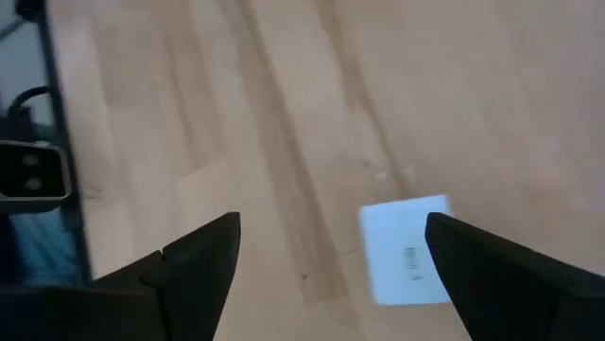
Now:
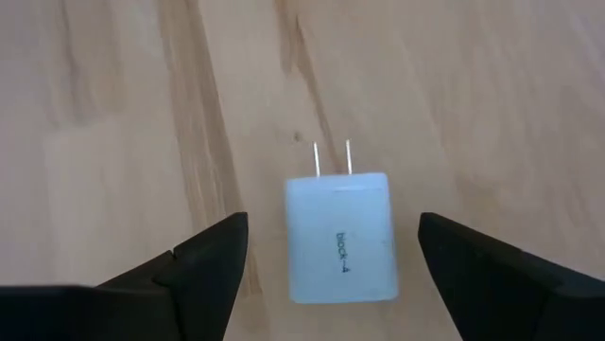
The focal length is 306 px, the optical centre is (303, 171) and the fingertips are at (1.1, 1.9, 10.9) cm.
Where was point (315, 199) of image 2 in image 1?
[385, 222]
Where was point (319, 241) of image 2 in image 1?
[391, 255]
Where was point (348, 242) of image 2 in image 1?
[417, 255]
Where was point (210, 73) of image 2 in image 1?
[288, 117]
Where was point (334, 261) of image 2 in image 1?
[406, 271]
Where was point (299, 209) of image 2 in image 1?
[372, 229]
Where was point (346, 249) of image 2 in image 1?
[417, 261]
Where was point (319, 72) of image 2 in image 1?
[378, 104]
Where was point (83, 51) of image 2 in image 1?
[191, 111]
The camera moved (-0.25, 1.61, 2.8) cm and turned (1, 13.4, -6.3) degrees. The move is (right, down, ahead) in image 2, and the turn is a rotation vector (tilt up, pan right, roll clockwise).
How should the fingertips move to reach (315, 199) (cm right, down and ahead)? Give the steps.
Same point in image 1: (385, 222)
Lens distortion: small
With the camera's turn undone = (385, 222) rotated by (-1, -13.4, 6.3) degrees = (306, 230)
Disparity in y = 230 - 199 = 31 px
Pixels from centre = 230 - 171 = 59 px
Depth = (focal length * move down - pixels from centre * move ahead) / disparity = (306 * 1.61 - 59 * 2.8) / 31 = (492.66 - 165.2) / 31 = 327.46 / 31 = 10.6 cm
Right of the camera = (x - centre x) * depth / focal length = (315 - 303) * 10.6 / 306 = 0.4 cm
Down from the camera = (y - centre y) * depth / focal length = (199 - 171) * 10.6 / 306 = 1.0 cm
From the fingertips = (right, down, depth) - fingertips = (0.4, 1.0, 10.6) - (1.1, 1.9, 10.9) = (-0.7, -0.9, -0.3) cm
Between the fingers? yes
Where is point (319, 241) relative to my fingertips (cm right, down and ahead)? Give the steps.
Same point in image 1: (391, 255)
Lens distortion: small
With the camera's turn undone = (391, 255) rotated by (-1, -13.4, 6.3) degrees = (308, 263)
Disparity in y = 263 - 241 = 22 px
Pixels from centre = 263 - 171 = 92 px
Depth = (focal length * move down - pixels from centre * move ahead) / disparity = (306 * 1.61 - 92 * 2.8) / 22 = (492.66 - 257.6) / 22 = 235.06 / 22 = 10.7 cm
Right of the camera = (x - centre x) * depth / focal length = (319 - 303) * 10.7 / 306 = 0.6 cm
Down from the camera = (y - centre y) * depth / focal length = (241 - 171) * 10.7 / 306 = 2.4 cm
From the fingertips = (right, down, depth) - fingertips = (0.6, 2.4, 10.7) - (1.1, 1.9, 10.9) = (-0.5, 0.5, -0.2) cm
Between the fingers? yes
